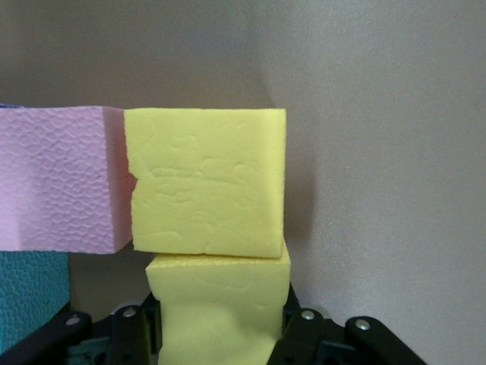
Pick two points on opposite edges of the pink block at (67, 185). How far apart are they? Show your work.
Actual span ≈ 5.7 cm
Opposite edges: (67, 108), (67, 251)
Apparent span = 251 - 108 = 143 px
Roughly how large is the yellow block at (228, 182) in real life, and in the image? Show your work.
Actual span ≈ 5.8 cm
Opposite edges: (137, 182), (283, 183)
Apparent span = sqrt((283 - 137)^2 + (183 - 182)^2) = 146 px
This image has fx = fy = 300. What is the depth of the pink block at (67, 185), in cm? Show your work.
Distance = focal length * actual span / apparent span = 300 * 5.7 / 143 = 12.0 cm
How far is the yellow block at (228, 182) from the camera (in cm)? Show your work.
Distance = focal length * actual span / apparent span = 300 * 5.8 / 146 = 11.9 cm
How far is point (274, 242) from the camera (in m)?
0.115
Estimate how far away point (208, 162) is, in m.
0.113
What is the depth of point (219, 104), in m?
0.165
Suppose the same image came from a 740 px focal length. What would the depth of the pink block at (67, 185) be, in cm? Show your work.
Distance = focal length * actual span / apparent span = 740 * 5.7 / 143 = 29.5 cm
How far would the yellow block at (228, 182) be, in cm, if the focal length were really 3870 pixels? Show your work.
Distance = focal length * actual span / apparent span = 3870 * 5.8 / 146 = 153.7 cm
